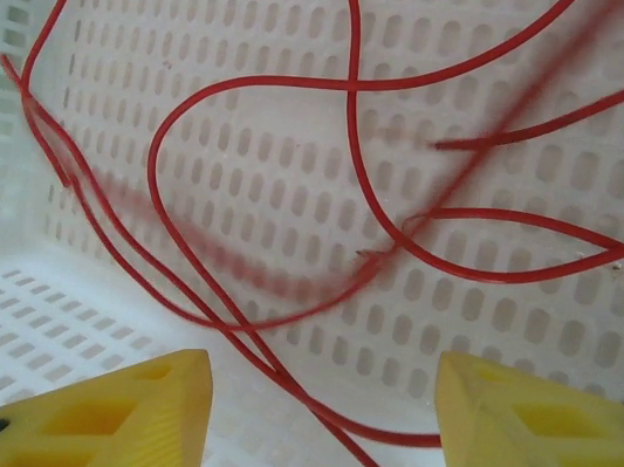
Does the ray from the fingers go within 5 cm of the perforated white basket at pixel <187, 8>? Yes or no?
No
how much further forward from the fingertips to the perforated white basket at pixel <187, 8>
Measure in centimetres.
Around 13.2 cm
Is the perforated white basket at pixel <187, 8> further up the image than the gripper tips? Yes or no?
Yes
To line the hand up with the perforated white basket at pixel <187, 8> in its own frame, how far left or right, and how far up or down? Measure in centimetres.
Left: 5.5 cm and up: 6.1 cm
